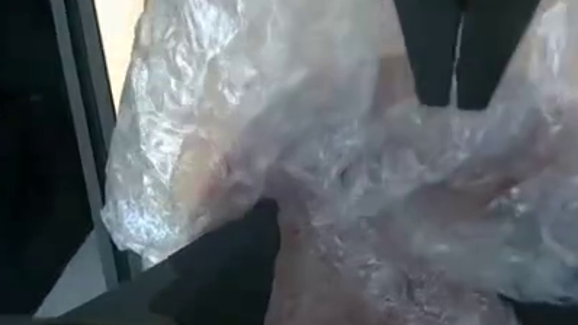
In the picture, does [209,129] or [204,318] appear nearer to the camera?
[204,318]

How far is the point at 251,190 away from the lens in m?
0.101

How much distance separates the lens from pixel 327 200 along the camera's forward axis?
9.7 cm

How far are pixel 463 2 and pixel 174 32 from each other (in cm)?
7.1

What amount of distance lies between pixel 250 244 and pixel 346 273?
2.5cm

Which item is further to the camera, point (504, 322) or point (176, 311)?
point (504, 322)

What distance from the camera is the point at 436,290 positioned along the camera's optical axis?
9.5cm

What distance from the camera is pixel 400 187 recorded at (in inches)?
3.72

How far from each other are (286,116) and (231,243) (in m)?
0.029

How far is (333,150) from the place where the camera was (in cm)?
9.6

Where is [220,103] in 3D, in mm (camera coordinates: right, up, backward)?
(-14, 12, -100)

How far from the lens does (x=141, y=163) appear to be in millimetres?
103

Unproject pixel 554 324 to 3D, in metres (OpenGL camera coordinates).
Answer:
(0.044, -0.027, -0.076)

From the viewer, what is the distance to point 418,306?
96 mm

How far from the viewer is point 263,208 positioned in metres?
0.099

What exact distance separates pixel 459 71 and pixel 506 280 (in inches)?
2.14
